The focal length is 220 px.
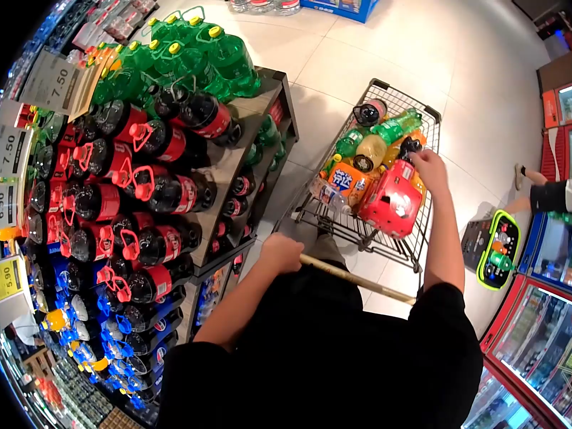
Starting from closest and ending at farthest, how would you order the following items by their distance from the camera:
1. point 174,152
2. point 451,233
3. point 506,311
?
point 451,233
point 174,152
point 506,311

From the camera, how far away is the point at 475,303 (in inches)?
51.84

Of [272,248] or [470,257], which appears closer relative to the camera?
[272,248]

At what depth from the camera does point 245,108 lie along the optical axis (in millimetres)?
699

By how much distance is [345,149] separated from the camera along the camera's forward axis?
826mm

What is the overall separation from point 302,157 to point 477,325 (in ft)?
7.23

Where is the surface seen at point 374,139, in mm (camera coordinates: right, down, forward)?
(337, -298, 779)

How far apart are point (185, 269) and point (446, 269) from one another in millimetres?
767

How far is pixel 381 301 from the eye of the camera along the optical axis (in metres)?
0.54

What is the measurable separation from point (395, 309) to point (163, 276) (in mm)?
667

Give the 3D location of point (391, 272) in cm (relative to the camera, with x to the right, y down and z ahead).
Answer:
(75.0, 41.2, 140.8)

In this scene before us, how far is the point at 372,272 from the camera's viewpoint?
4.712ft

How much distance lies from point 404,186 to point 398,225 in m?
0.12

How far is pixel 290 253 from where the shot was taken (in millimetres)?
565

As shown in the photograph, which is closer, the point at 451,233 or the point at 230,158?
the point at 451,233

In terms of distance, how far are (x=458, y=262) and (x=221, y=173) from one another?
2.381 ft

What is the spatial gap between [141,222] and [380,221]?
727 mm

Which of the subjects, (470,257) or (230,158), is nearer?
(230,158)

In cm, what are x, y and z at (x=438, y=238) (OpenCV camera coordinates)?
(33.4, 4.8, 40.2)

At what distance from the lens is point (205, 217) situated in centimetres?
72.2

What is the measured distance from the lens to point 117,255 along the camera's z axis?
1.729ft

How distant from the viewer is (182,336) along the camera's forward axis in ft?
2.45

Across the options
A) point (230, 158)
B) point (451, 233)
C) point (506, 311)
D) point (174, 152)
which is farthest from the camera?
point (506, 311)
